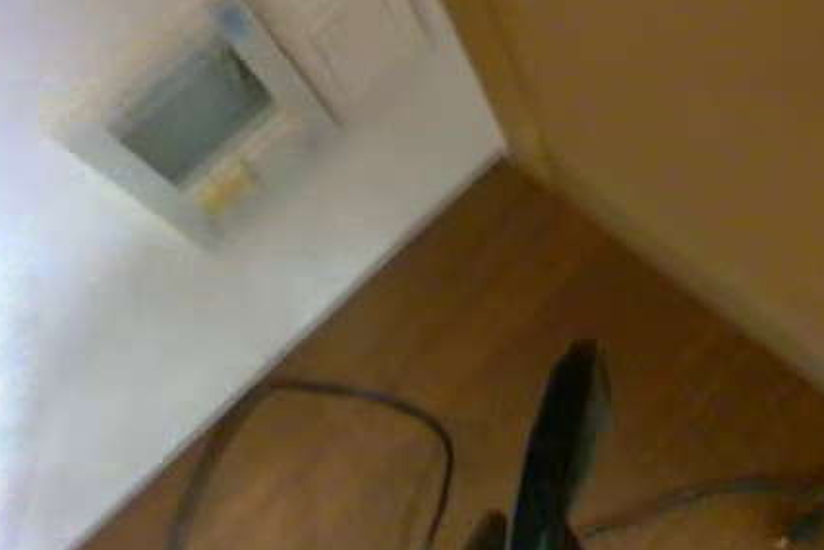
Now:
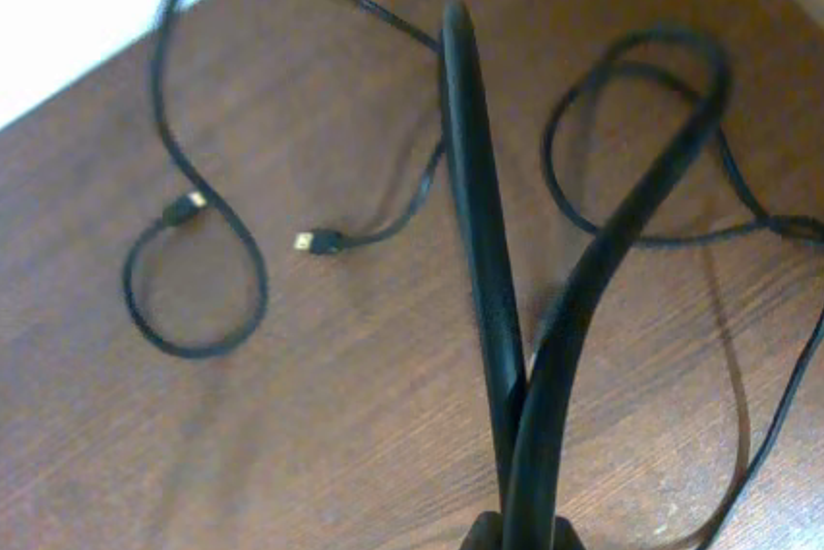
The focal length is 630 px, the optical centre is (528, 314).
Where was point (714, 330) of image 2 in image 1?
out of view
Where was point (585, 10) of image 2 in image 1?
[548, 363]
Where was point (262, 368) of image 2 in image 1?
out of view
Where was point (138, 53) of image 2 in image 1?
[176, 463]
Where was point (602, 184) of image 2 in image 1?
[590, 534]
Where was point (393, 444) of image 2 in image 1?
out of view
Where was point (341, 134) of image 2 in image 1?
[350, 517]
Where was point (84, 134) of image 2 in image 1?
[133, 548]
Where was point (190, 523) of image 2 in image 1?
out of view
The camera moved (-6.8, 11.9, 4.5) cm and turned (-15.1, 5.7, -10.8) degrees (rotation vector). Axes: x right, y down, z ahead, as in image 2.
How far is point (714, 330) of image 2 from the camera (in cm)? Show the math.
Same point in image 1: out of view, so can't triangulate
Depth: about 38.3 cm
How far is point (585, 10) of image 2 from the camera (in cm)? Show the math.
Same point in image 1: (548, 363)
Lens distortion: small
Without the rotation = (548, 363) rotated by (15.1, -5.7, 10.8) degrees = (491, 193)
Shift in y = 193 - 10 = 183 px
Pixels from centre = 193 - 314 = -121 px
Depth = (focal length * move down - pixels from centre * move ahead) / shift = (630 * 11.9 - (-121) * 4.5) / 183 = (7497 - (-544.5)) / 183 = 8041.5 / 183 = 43.9 cm
